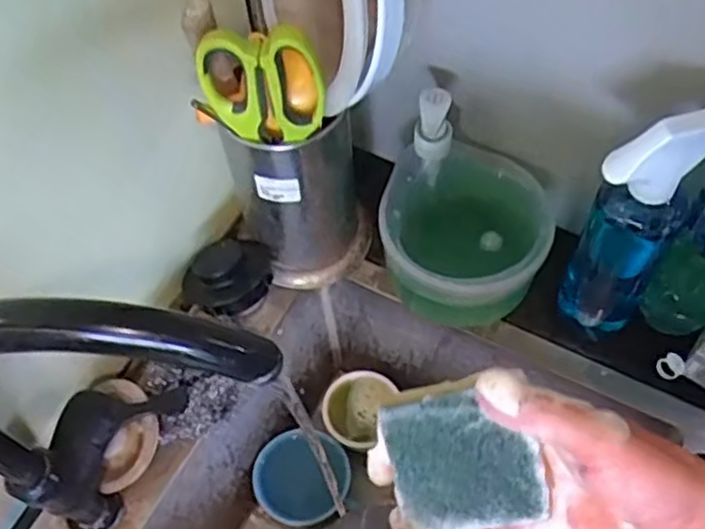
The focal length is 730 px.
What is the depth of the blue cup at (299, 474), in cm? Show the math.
Edges: (250, 478), (351, 478)
Real size ~ 10.3 cm
Size in pixels = 351 - 250 = 101 px
Depth = focal length * real size / size in pixels = 730 * 10.3 / 101 = 74.4 cm
